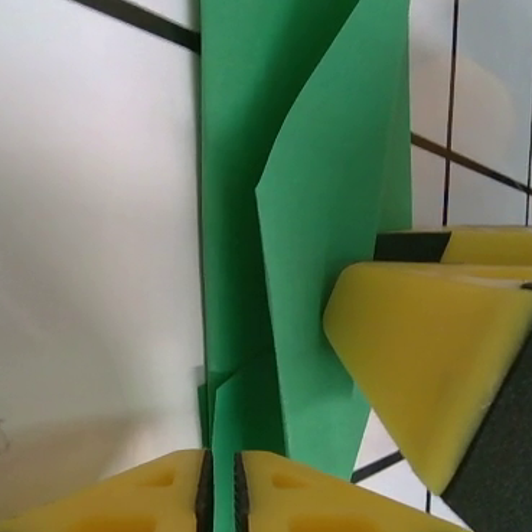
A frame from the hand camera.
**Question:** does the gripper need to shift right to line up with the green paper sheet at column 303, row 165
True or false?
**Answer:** True.

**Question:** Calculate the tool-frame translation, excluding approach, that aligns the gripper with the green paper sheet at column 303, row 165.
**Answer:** 1.5 cm to the right, 4.2 cm up.

